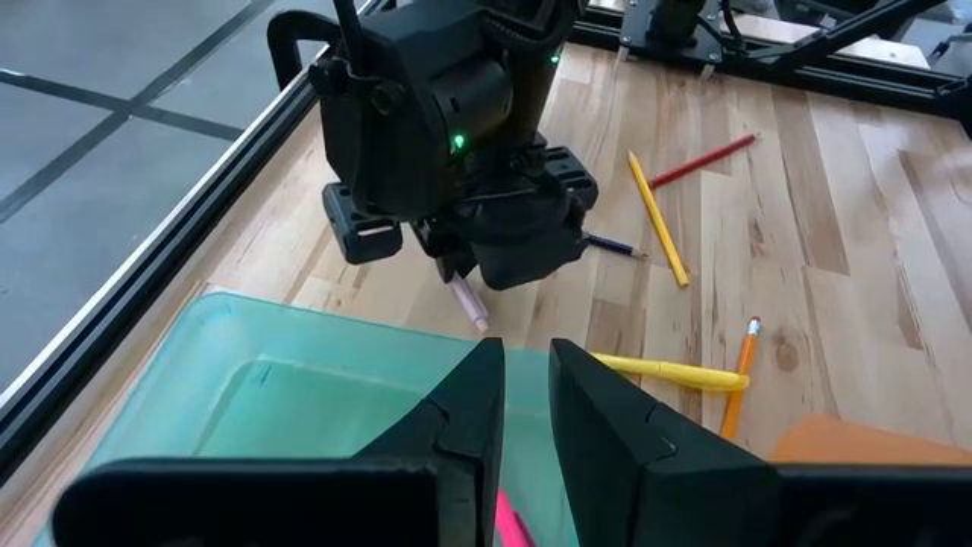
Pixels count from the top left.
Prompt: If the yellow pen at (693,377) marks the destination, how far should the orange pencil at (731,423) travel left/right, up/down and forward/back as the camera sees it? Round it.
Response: 2 centimeters left, 3 centimeters up, 1 centimeter forward

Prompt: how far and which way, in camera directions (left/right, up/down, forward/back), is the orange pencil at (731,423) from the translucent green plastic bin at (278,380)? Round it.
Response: 31 centimeters right, 3 centimeters down, 0 centimeters forward

